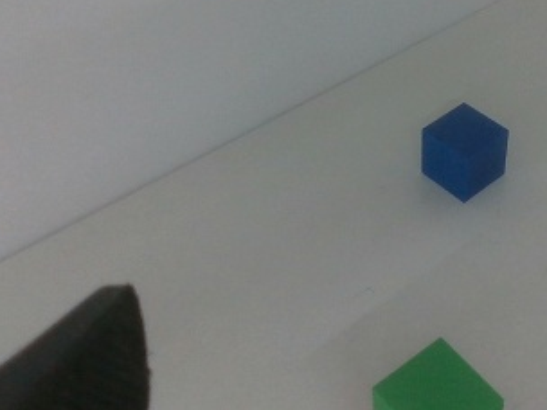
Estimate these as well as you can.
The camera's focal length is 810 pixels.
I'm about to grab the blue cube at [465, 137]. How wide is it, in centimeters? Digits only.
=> 7.3
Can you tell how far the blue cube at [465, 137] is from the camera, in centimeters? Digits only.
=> 65.6
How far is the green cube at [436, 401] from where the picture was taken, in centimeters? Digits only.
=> 43.4
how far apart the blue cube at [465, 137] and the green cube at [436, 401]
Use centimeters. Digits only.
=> 26.6
